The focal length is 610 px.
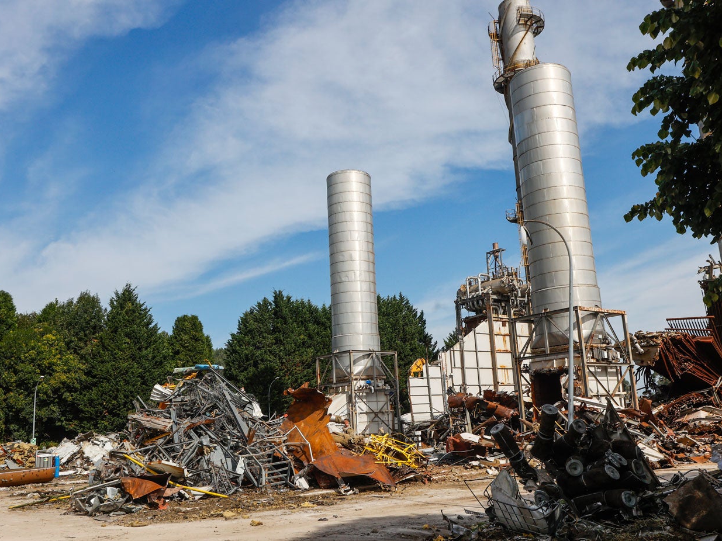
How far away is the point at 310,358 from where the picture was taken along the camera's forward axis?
2207 inches

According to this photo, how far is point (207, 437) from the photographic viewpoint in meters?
18.2

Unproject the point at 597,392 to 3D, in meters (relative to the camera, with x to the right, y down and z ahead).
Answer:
(9.24, 4.77, 23.43)

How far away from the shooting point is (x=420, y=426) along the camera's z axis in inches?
1441

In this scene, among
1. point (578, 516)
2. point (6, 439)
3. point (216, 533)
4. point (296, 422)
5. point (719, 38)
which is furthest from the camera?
point (6, 439)

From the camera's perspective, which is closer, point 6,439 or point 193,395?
point 193,395

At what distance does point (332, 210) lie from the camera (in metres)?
39.3

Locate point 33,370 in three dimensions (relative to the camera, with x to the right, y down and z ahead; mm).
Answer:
(-26356, 8013, 49128)

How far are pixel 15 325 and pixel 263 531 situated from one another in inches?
2140

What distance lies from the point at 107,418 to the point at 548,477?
142 feet

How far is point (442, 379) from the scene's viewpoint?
4010 centimetres

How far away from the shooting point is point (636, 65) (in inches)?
321

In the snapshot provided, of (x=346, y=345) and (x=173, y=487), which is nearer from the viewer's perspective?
(x=173, y=487)

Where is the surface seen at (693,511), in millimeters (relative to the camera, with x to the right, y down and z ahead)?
(4477, 3250, 8079)

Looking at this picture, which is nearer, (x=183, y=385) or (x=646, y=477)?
(x=646, y=477)

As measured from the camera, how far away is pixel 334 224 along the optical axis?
3907 centimetres

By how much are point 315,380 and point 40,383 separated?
73.2ft

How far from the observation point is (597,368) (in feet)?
78.0

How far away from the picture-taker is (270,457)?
60.4 ft

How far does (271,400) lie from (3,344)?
22.5m

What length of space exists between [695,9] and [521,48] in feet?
106

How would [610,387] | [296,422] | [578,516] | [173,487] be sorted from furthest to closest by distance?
[610,387]
[296,422]
[173,487]
[578,516]

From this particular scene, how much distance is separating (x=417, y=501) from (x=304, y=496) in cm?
324
